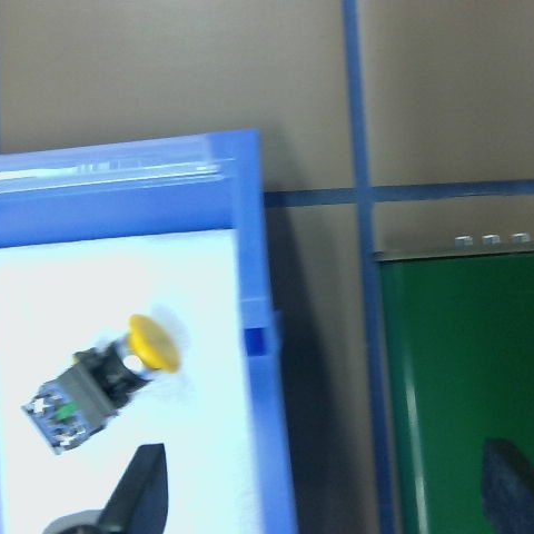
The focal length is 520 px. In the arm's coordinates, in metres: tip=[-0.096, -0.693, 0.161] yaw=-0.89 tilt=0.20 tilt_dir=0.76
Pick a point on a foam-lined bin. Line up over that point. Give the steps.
Foam-lined bin: pixel (167, 189)
Spot straight below the gripper: (307, 384)
Gap right in the picture: about -0.071 m
Gap up in the picture: about 0.108 m
Picture right, in the arm's axes = (cos(yaw), sin(yaw)) = (cos(-0.89), sin(-0.89)) = (0.629, -0.777)
Picture up, in the arm's axes = (-sin(yaw), cos(yaw)) = (0.777, 0.629)
Move = gap right * picture right + gap up * picture up = -0.071 * (0.629, -0.777) + 0.108 * (0.777, 0.629) = (0.039, 0.123) m
Goal = tip + move = (-0.096, -0.693) + (0.039, 0.123) = (-0.057, -0.570) m
Length of the move = sqrt(0.039^2 + 0.123^2) = 0.129 m
Lined up before moving (within 0.02 m)? 0.129 >= 0.02, so no
